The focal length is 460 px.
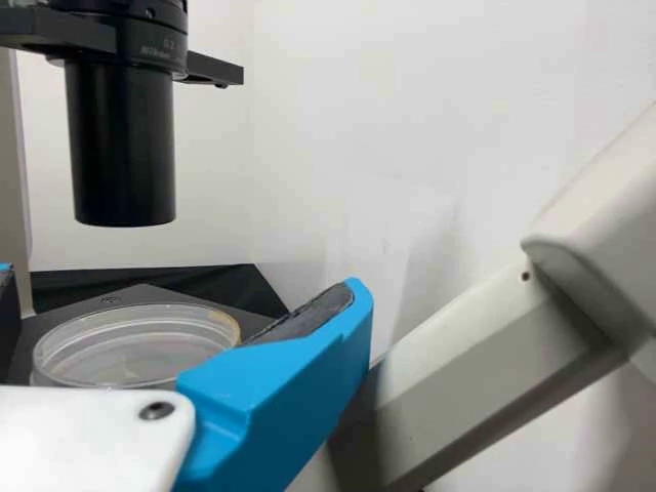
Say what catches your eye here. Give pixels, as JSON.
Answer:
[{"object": "dish", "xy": [134, 352]}]

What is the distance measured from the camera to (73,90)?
224 millimetres

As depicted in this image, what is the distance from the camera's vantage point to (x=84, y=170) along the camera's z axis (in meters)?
0.231

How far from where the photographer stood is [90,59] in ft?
0.714

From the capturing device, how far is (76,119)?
227 millimetres
